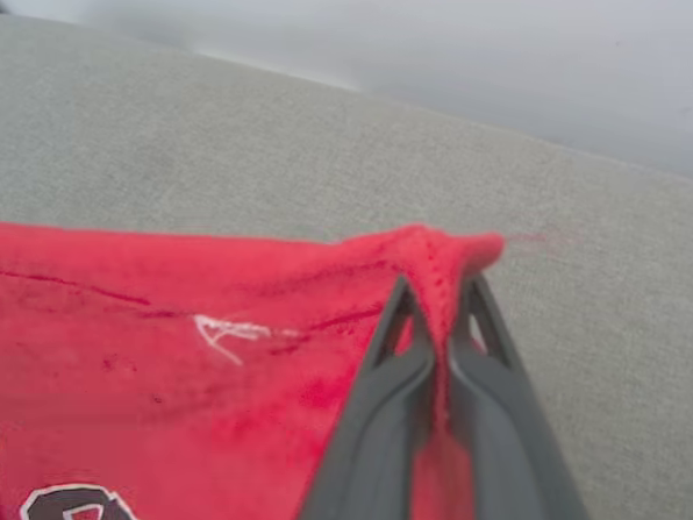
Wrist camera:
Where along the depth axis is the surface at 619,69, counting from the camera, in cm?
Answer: 50.0
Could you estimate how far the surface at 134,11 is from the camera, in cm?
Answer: 80.8
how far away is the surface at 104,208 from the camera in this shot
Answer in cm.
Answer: 43.1
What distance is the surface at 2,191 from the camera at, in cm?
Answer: 46.0
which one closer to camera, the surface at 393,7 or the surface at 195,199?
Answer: surface at 195,199
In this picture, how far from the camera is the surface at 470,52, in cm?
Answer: 57.2
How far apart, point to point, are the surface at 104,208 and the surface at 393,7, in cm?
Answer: 34.5
